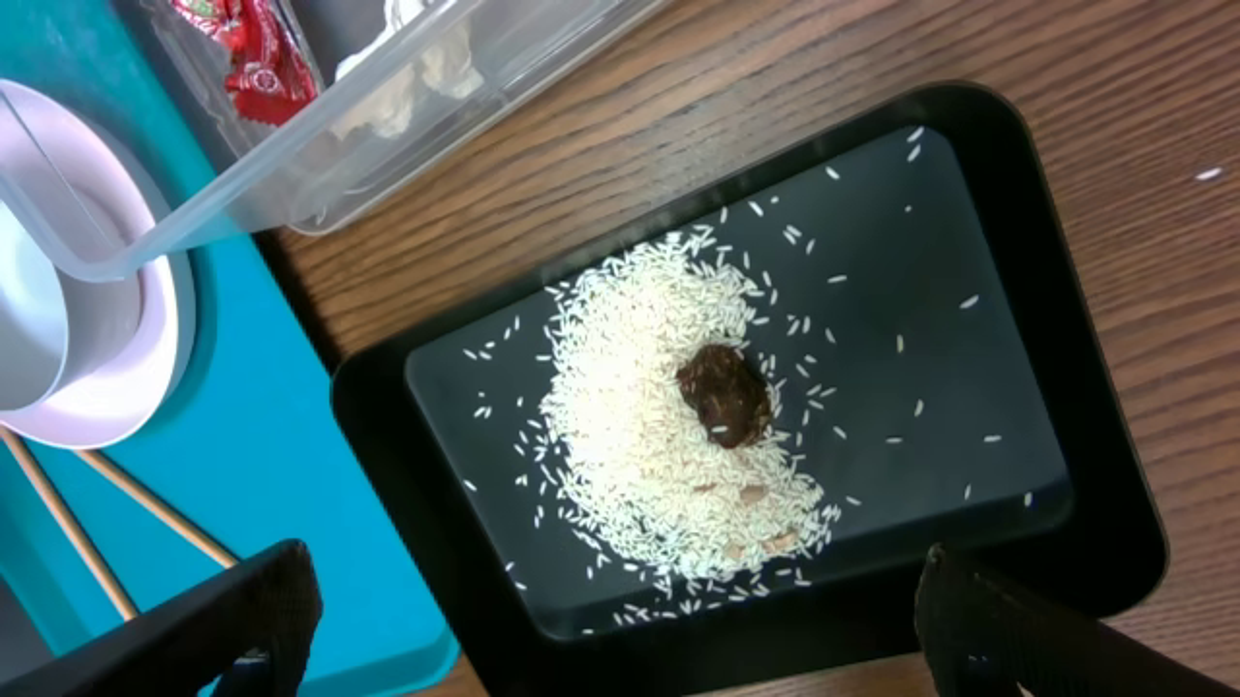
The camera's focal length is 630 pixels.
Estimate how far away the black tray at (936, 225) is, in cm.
23.8
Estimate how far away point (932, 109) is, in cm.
20.5
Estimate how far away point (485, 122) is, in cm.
24.7
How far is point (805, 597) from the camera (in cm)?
27.3
